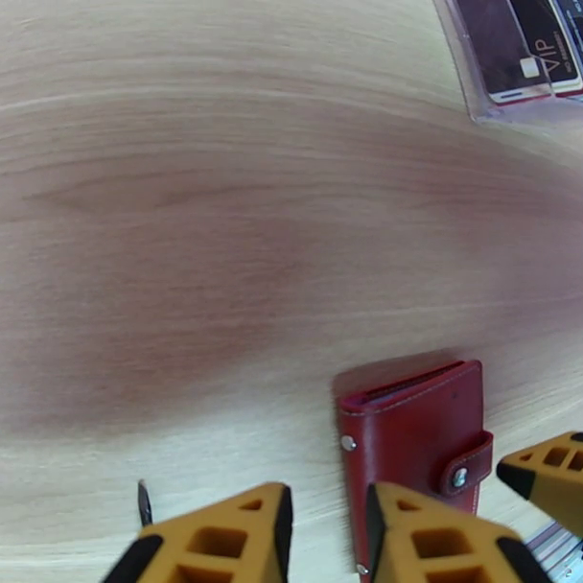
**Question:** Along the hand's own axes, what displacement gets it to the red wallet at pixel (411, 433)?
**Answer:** right: 3.4 centimeters, down: 3.8 centimeters, forward: 5.6 centimeters

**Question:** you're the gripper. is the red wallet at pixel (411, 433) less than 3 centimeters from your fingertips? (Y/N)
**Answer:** N

